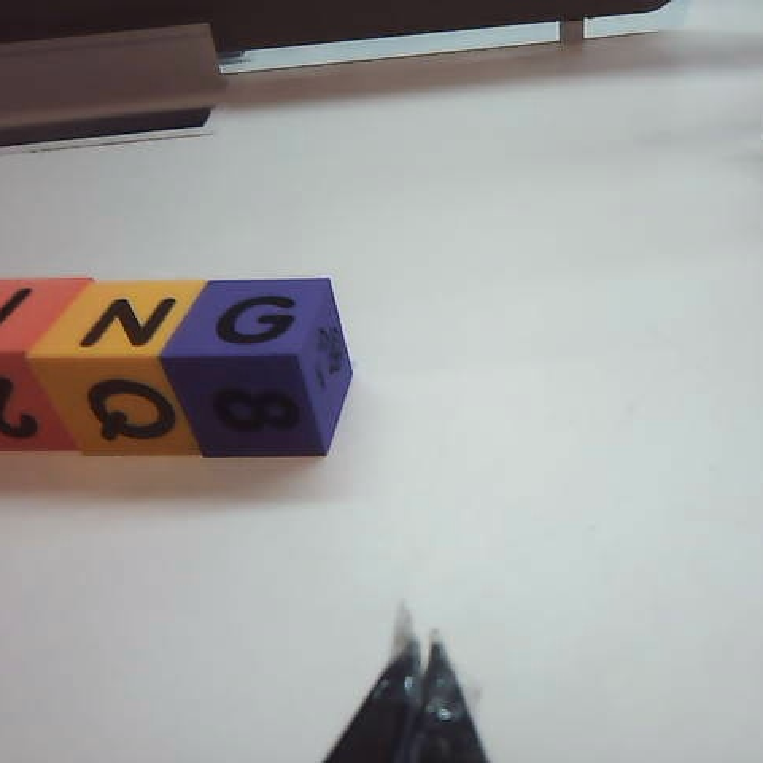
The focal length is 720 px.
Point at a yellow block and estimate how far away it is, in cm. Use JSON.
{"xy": [96, 364], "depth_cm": 28.3}
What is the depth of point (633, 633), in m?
0.231
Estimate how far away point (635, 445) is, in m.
0.293
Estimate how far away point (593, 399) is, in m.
0.315
